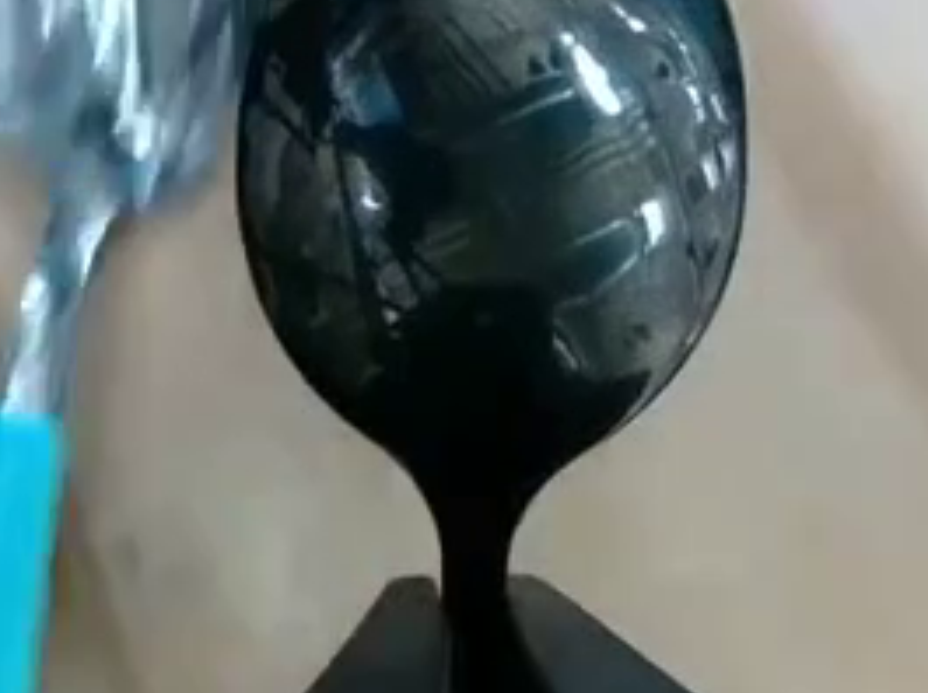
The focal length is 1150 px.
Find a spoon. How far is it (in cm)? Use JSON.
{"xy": [492, 120], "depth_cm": 8.9}
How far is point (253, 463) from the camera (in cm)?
14.3
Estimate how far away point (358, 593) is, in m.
0.142
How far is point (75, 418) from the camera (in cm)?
14.5
